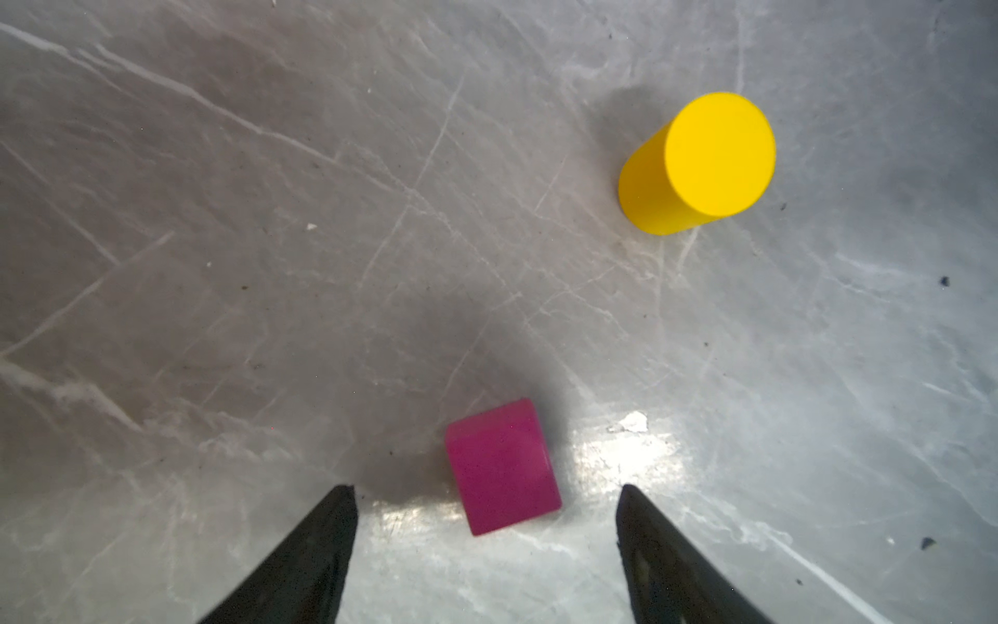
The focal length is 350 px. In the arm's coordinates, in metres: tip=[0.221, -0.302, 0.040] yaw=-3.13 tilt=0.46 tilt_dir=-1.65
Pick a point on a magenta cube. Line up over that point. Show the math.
Magenta cube: pixel (502, 467)
Going straight down, the gripper lands at: (481, 482)
Gap right in the image ≈ 0.007 m
Gap up in the image ≈ 0.005 m
Image right, in the arm's axes = (cos(yaw), sin(yaw)) = (cos(-3.13), sin(-3.13)) = (-1.000, -0.012)
Image up, in the arm's axes = (-sin(yaw), cos(yaw)) = (0.012, -1.000)
Move = gap right × image right + gap up × image up = 0.007 × (-1.000, -0.012) + 0.005 × (0.012, -1.000) = (-0.007, -0.005) m
New position = tip + move = (0.221, -0.302) + (-0.007, -0.005) = (0.214, -0.307) m
Length of the move = √((-0.007)² + (-0.005)²) = 0.009 m
Lined up before moving (within 0.02 m)? 0.009 < 0.02, so yes
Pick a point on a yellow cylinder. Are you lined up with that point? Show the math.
Yellow cylinder: pixel (697, 161)
Going straight down, the gripper lands at: (481, 482)
Gap right in the image ≈ 0.056 m
Gap up in the image ≈ 0.086 m
Image right, in the arm's axes = (cos(yaw), sin(yaw)) = (cos(-3.13), sin(-3.13)) = (-1.000, -0.012)
Image up, in the arm's axes = (-sin(yaw), cos(yaw)) = (0.012, -1.000)
Move = gap right × image right + gap up × image up = 0.056 × (-1.000, -0.012) + 0.086 × (0.012, -1.000) = (-0.055, -0.087) m
New position = tip + move = (0.221, -0.302) + (-0.055, -0.087) = (0.166, -0.389) m
Length of the move = √((-0.055)² + (-0.087)²) = 0.103 m
Lined up (within 0.02 m)? 0.103 ≥ 0.02, so no
